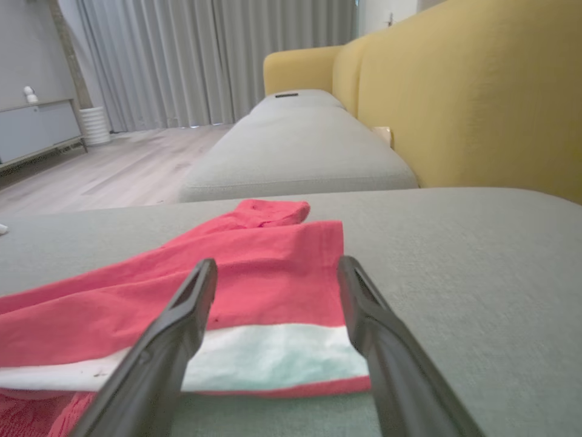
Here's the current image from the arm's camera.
pixel [216, 116] camera depth - 12 ft
depth at pixel [102, 138] - 10 ft
depth reading for pixel [86, 107] - 10 ft
camera depth of pixel [177, 102] - 12 ft
depth reading for pixel [82, 107] - 10 ft
farther of pixel [170, 284] and pixel [304, 408] - pixel [170, 284]
pixel [86, 107] ↔ pixel [177, 102] distance - 3 ft
